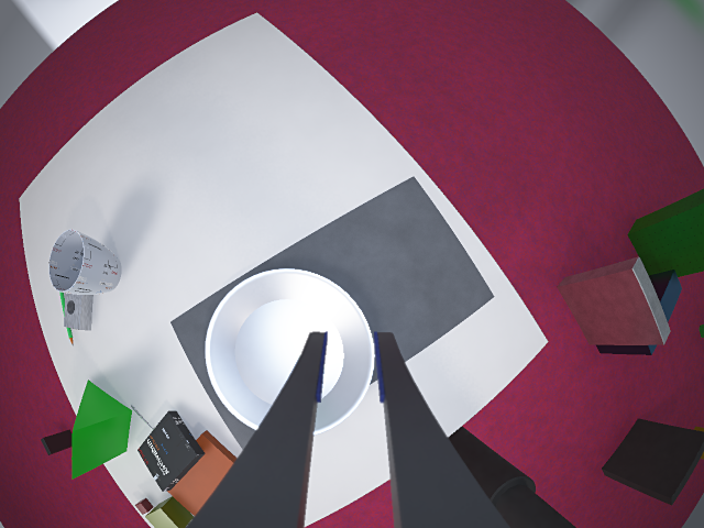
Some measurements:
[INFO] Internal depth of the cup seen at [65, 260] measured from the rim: 0.10 metres
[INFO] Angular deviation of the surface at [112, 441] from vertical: 0°
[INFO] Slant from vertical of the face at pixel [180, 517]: 0°
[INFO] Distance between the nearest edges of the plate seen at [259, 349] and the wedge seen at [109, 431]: 0.17 metres
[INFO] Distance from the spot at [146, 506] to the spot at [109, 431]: 0.16 metres
